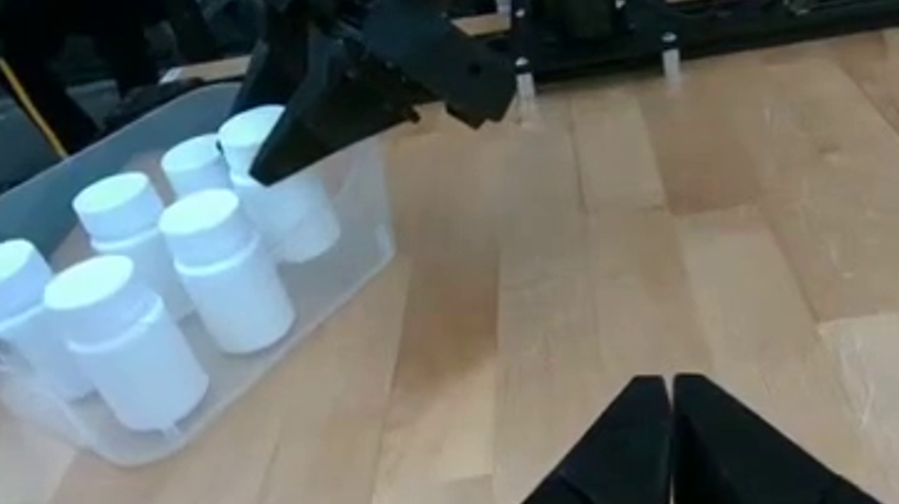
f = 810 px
[request] What would a ruler say the bottle at pixel (227, 269) is, lengthwise in cm?
[reply] 7.4 cm
[request] will need to grip the bottle at pixel (227, 269), how wide is it
[cm]
[reply] 3.8 cm
